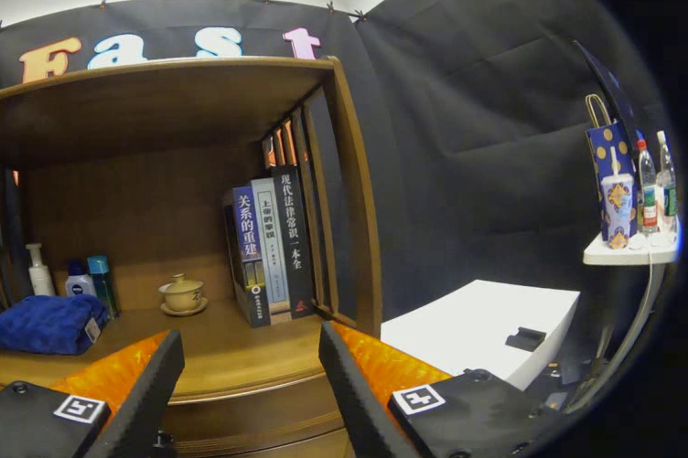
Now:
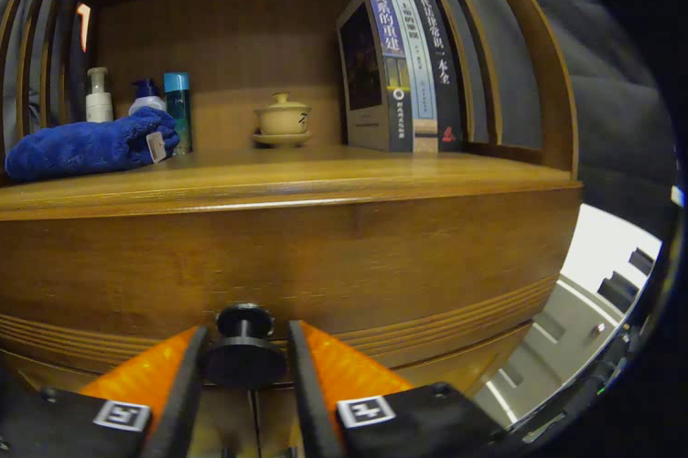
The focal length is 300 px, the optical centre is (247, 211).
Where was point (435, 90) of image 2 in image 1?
[288, 277]
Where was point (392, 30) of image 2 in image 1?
[251, 236]
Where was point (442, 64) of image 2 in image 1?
[295, 253]
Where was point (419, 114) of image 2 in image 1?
[274, 299]
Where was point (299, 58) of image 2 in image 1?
[195, 227]
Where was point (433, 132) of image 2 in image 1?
[286, 308]
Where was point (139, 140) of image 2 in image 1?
[80, 333]
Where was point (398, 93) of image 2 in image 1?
[255, 289]
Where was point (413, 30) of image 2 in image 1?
[270, 230]
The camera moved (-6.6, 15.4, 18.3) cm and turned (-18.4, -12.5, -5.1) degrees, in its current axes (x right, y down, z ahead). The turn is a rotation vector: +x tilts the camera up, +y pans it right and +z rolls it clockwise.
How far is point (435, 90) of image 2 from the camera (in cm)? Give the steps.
In image 1: (288, 277)
Lens distortion: too large to triangulate
Estimated depth ≈ 29.2 cm
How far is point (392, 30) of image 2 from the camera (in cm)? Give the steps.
In image 1: (251, 236)
Lens distortion: too large to triangulate
Estimated depth ≈ 27.3 cm
